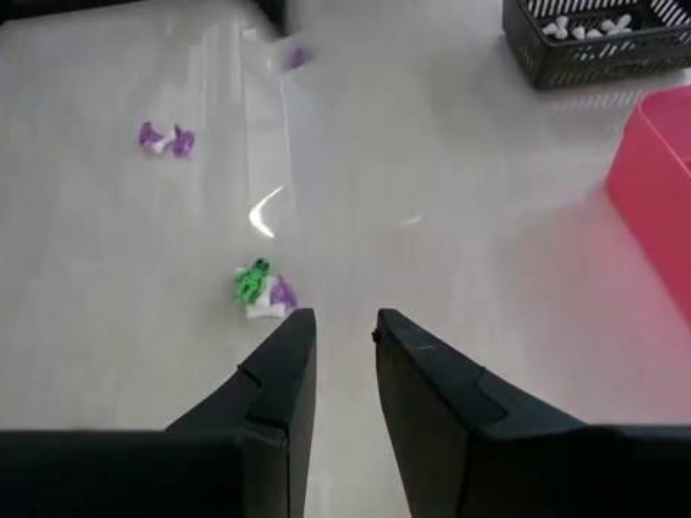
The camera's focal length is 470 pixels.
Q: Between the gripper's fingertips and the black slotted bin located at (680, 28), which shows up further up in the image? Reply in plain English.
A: In the image, the black slotted bin located at (680, 28) appears further up.
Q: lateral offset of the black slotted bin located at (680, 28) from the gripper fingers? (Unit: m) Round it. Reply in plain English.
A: To line the gripper up with the black slotted bin located at (680, 28), it needs to move 0.25 metres right.
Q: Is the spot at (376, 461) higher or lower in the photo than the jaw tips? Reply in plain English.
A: The spot at (376, 461) is lower in the photo.
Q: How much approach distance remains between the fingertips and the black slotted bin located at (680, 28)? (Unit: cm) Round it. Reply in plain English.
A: The remaining forward travel before the fingers are even with the black slotted bin located at (680, 28) is 27 centimetres.
